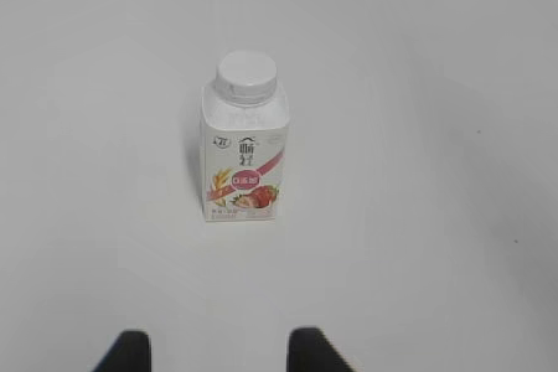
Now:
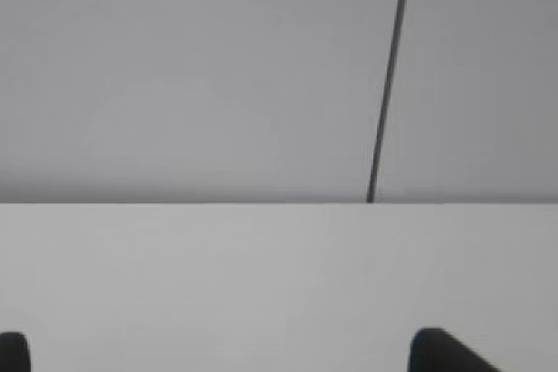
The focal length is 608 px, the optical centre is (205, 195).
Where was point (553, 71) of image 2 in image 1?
out of view
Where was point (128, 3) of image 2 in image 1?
out of view
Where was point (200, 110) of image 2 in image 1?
out of view
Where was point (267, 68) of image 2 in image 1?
out of view
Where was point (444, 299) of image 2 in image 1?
[317, 46]
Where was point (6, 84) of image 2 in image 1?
out of view
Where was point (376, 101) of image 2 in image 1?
out of view
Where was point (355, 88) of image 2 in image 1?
out of view
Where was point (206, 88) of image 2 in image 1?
out of view
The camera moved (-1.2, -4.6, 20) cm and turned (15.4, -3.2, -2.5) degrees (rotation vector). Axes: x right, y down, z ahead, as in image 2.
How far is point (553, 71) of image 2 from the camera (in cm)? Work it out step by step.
In image 1: out of view, so can't triangulate
Depth by eye ≈ 48.8 cm
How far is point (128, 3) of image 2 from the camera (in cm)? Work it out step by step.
In image 1: out of view, so can't triangulate
Depth by eye ≈ 46.6 cm
